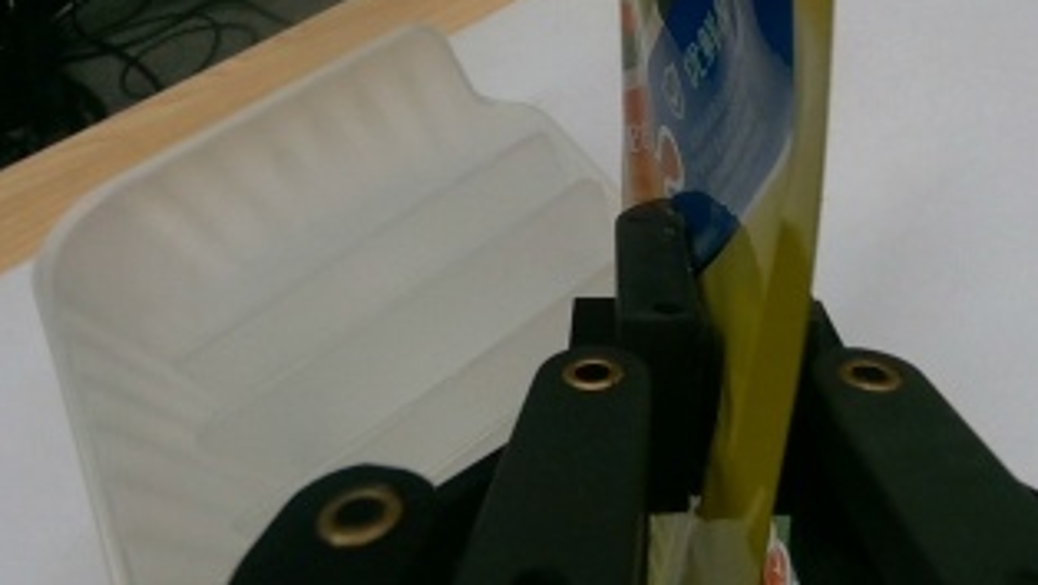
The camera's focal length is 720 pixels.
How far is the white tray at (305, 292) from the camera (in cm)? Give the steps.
True size ≈ 18.9 cm
Opposite edges: (81, 442), (584, 156)
Size in pixels = √((584 − 81)² + (442 − 156)²) = 579 px
Distance from the camera = focal length × true size / size in pixels = 720 × 18.9 / 579 = 23.5 cm
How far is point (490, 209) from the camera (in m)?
0.268
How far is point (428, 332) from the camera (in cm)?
25.1
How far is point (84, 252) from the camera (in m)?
0.192
